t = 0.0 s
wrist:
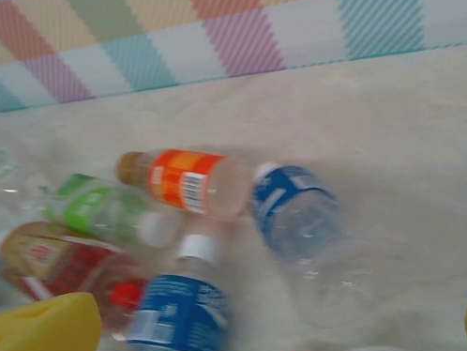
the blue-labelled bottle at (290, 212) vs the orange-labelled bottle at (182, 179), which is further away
The orange-labelled bottle

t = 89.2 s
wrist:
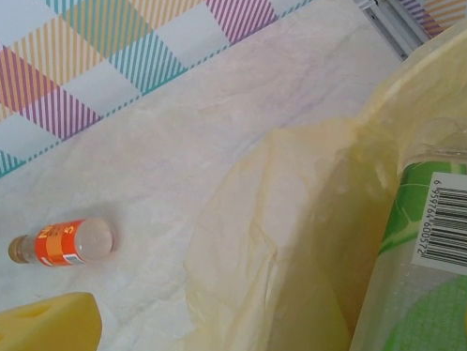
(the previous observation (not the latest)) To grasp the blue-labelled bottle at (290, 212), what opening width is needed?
6.1 centimetres

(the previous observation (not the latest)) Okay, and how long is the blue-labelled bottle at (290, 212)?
13.0 centimetres

